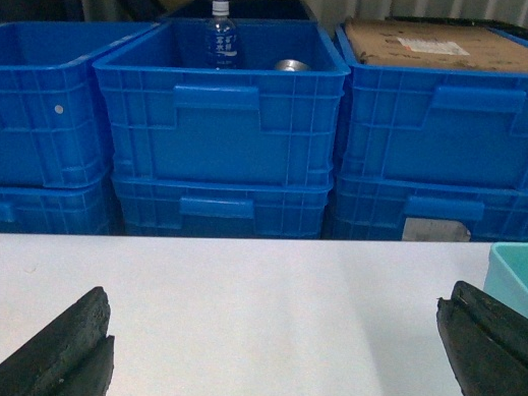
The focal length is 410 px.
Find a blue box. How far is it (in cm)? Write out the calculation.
Pixel: (256, 123)
Endpoints: (106, 99), (338, 105)
Size in pixels = √((338 − 106)² + (105 − 99)²) = 232 px
True size ≈ 29.7 cm
Depth = focal length × true size ÷ size in pixels = 410 × 29.7 ÷ 232 = 52.5 cm
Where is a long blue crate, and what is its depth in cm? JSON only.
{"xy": [7, 110], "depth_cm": 50.5}
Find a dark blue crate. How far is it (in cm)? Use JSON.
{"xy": [373, 209], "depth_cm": 62.3}
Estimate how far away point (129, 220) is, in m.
0.631
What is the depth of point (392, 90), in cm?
53.2
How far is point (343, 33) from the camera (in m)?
0.744
